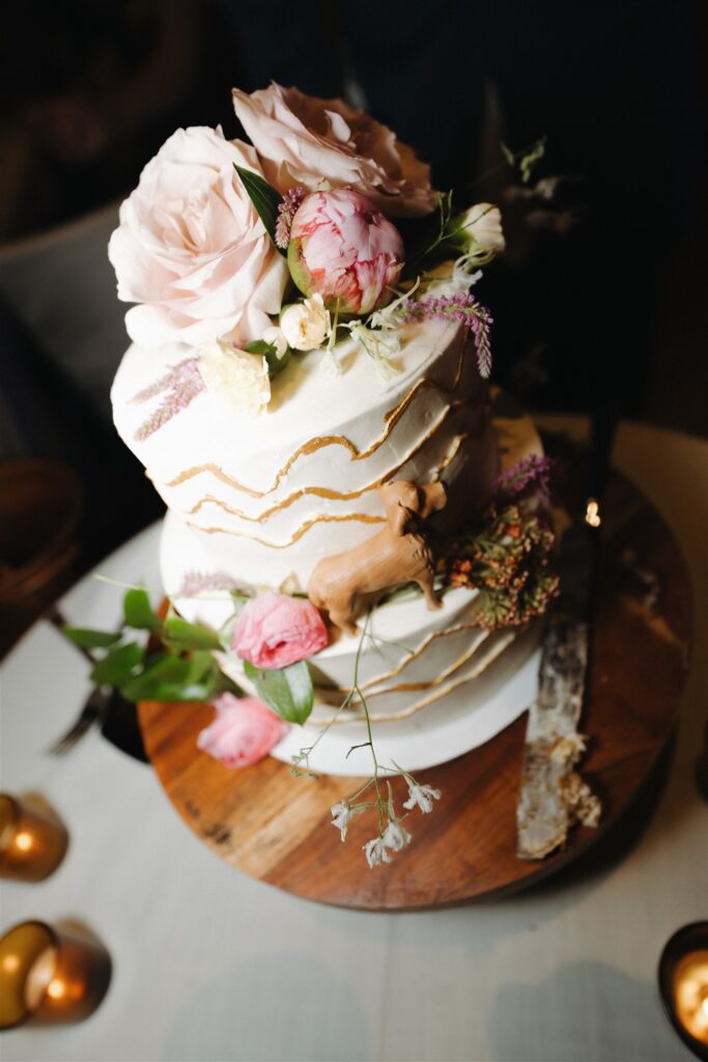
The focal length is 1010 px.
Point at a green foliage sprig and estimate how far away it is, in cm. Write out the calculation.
Position in the image: (182, 661)
Endpoints: (63, 629), (312, 699)
Span in the image = √((312 − 63)² + (699 − 629)²) = 259 px
Physical span ≈ 15.4 cm
Distance from the camera = focal length × physical span / span in the image = 1010 × 15.4 / 259 = 60.1 cm
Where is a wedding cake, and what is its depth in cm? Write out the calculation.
Position in the image: (321, 418)
Endpoints: (253, 94), (423, 763)
Span in the image = √((423 − 253)² + (763 − 94)²) = 690 px
Physical span ≈ 31.4 cm
Distance from the camera = focal length × physical span / span in the image = 1010 × 31.4 / 690 = 46.0 cm
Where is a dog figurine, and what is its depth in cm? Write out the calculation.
Position in the image: (381, 556)
Endpoints: (328, 615), (444, 485)
Span in the image = √((444 − 328)² + (615 − 485)²) = 174 px
Physical span ≈ 7.9 cm
Distance from the camera = focal length × physical span / span in the image = 1010 × 7.9 / 174 = 45.9 cm
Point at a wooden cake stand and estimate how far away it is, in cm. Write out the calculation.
Position in the image: (475, 781)
Endpoints: (228, 861), (687, 645)
Span in the image = √((687 − 228)² + (861 − 645)²) = 507 px
Physical span ≈ 28.1 cm
Distance from the camera = focal length × physical span / span in the image = 1010 × 28.1 / 507 = 56.0 cm
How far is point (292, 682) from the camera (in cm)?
50.6
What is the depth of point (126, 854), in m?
0.627
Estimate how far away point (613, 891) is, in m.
0.550
